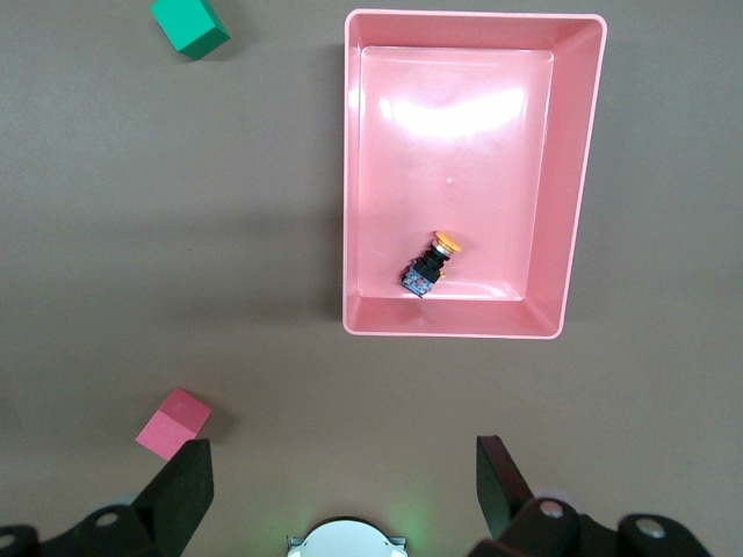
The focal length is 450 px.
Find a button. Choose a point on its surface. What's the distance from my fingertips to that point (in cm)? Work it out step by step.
Where the fingertips would meet: pixel (344, 443), depth ≈ 16.4 cm
Button: pixel (428, 266), depth ≈ 54.7 cm
Forward = object depth − fingertip depth = 54.7 − 16.4 = 38.3 cm
Right of the fingertips ≈ 7.7 cm
Down from the fingertips ≈ -7.7 cm
Total distance = √(forward² + right² + down²) = √(38.3² + 7.7² + (-7.7)²) = 39.8 cm
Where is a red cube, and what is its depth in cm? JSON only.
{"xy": [173, 422], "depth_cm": 57.9}
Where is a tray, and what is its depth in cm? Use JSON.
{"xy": [464, 319], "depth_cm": 53.5}
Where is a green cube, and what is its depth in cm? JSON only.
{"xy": [189, 26], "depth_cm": 45.3}
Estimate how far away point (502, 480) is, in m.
0.119
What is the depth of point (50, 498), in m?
0.692
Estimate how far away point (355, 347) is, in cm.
60.8
